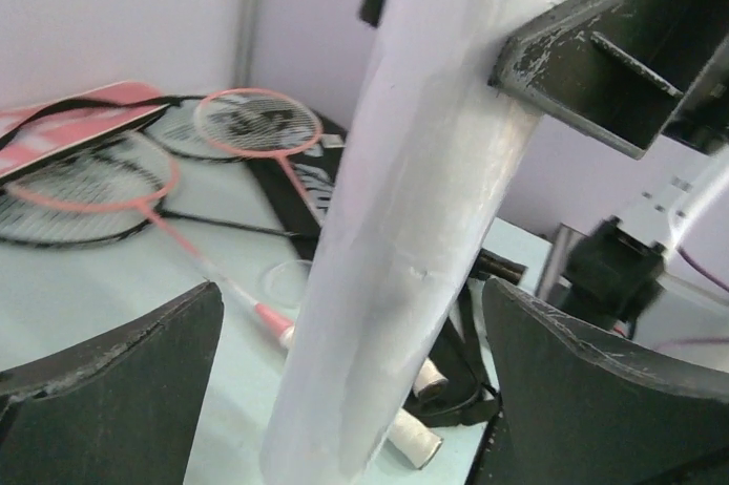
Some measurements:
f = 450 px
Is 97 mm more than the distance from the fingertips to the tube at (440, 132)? Yes
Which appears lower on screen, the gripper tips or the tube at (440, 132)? The gripper tips
